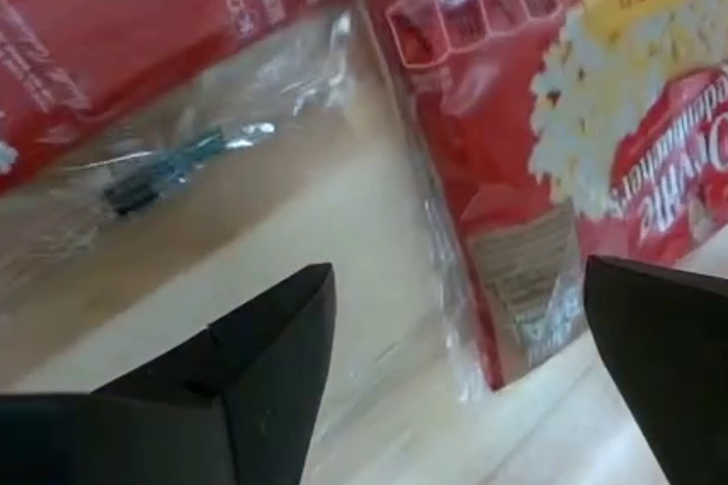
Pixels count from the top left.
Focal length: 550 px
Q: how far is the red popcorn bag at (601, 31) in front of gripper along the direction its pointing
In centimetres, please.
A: 3.9 cm.
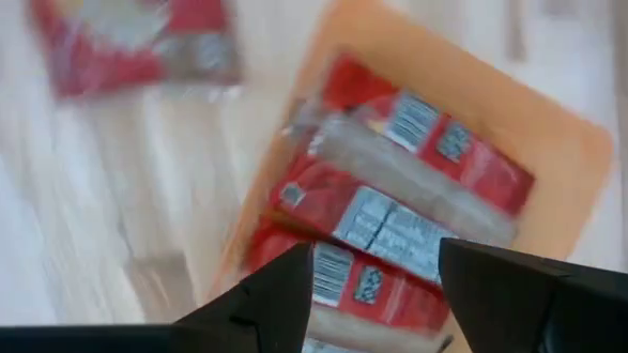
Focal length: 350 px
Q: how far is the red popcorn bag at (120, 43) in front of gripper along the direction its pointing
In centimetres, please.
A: 12.6 cm.
